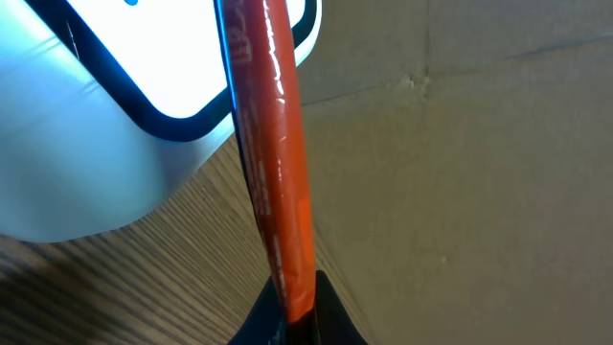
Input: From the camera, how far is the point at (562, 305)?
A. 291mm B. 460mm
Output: A
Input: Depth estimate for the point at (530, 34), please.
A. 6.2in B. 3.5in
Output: A
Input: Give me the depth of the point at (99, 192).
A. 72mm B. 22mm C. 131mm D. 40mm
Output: A
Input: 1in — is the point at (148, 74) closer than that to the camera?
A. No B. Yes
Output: A
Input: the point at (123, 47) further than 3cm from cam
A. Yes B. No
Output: A
